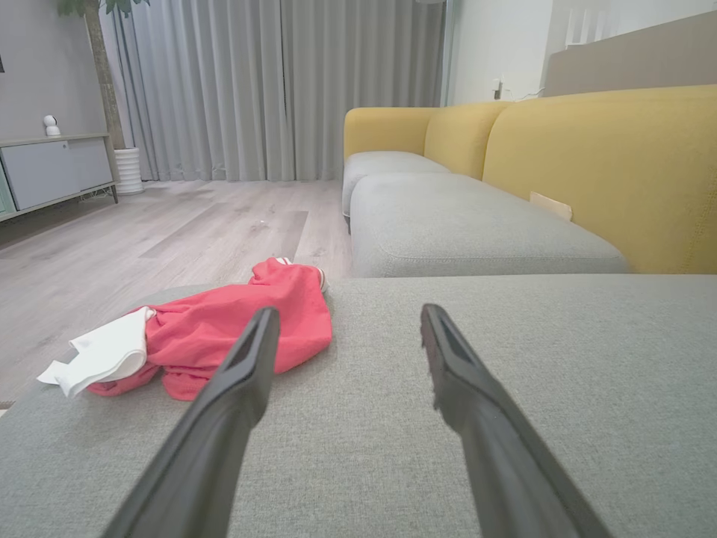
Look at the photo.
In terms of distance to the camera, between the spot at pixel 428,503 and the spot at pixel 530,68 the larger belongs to the spot at pixel 530,68.
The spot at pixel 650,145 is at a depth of 0.790 m.
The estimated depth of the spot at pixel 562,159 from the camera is 1.112 m.
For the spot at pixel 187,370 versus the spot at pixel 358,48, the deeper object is the spot at pixel 358,48.
